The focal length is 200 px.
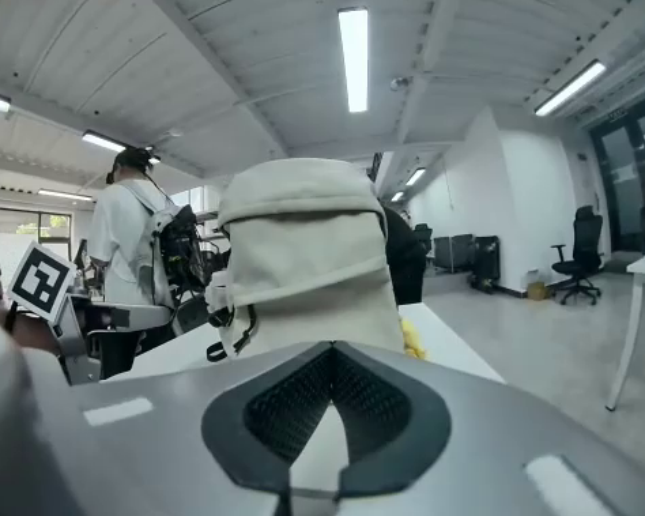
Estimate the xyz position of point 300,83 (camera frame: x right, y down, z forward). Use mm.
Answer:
(-277, -1911, 1808)

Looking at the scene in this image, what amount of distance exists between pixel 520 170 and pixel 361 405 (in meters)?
3.439

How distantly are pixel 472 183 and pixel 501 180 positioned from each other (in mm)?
657

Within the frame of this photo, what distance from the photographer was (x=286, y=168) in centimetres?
31.2

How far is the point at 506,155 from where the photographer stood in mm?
1939

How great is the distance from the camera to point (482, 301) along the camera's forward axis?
228.4 cm

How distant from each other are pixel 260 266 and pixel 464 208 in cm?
396.6

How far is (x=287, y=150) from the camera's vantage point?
3236 mm

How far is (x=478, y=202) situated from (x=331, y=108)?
271.0cm

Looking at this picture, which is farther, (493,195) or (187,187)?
(187,187)

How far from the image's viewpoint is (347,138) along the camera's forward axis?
122.24 inches

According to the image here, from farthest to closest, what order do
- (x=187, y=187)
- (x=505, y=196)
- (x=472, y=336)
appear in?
1. (x=187, y=187)
2. (x=505, y=196)
3. (x=472, y=336)

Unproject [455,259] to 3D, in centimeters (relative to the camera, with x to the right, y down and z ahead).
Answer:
(226.9, 5.1, 310.8)

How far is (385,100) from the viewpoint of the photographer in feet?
7.000

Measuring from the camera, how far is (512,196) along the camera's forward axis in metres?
1.995

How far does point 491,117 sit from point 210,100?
145.51 inches

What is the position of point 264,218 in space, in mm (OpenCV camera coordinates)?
(-84, -56, 288)

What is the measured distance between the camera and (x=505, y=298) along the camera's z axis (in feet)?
7.036

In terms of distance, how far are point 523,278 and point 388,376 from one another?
3216mm

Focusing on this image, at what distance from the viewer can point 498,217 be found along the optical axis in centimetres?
232.5

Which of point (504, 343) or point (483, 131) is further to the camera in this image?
point (483, 131)

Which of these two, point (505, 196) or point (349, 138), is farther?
point (349, 138)

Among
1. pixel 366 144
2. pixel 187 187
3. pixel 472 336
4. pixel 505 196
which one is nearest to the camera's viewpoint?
pixel 472 336
